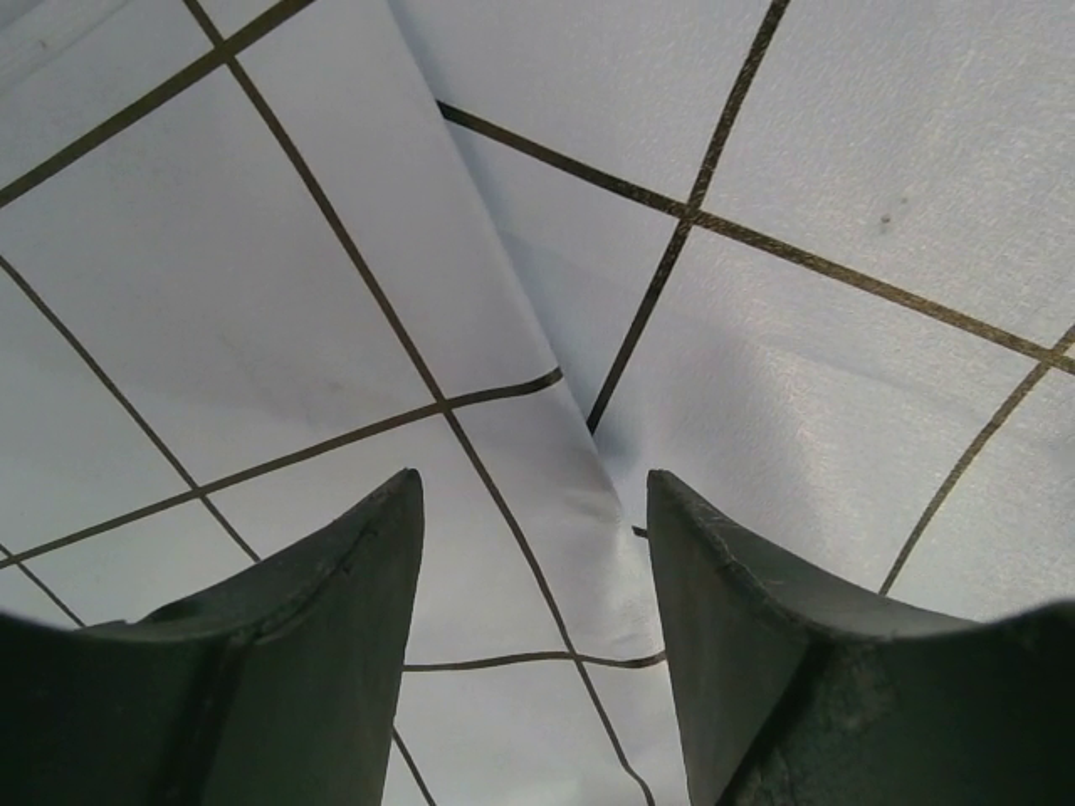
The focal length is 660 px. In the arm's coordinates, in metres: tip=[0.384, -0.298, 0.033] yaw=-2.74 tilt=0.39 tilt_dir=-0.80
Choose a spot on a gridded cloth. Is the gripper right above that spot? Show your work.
Gridded cloth: pixel (807, 387)
Where the gripper would land: (542, 447)
Gap right in the image: about 0.059 m
Gap up in the image: about 0.022 m
Image right, in the arm's axes = (cos(yaw), sin(yaw)) = (cos(-2.74), sin(-2.74)) = (-0.920, -0.391)
Image up, in the arm's axes = (-sin(yaw), cos(yaw)) = (0.391, -0.920)
Move = gap right * image right + gap up * image up = 0.059 * (-0.920, -0.391) + 0.022 * (0.391, -0.920) = (-0.046, -0.043) m
Goal = tip + move = (0.384, -0.298) + (-0.046, -0.043) = (0.338, -0.341) m
Distance to move = sqrt((-0.046)^2 + (-0.043)^2) = 0.063 m
Lined up (within 0.02 m)? 0.063 >= 0.02, so no
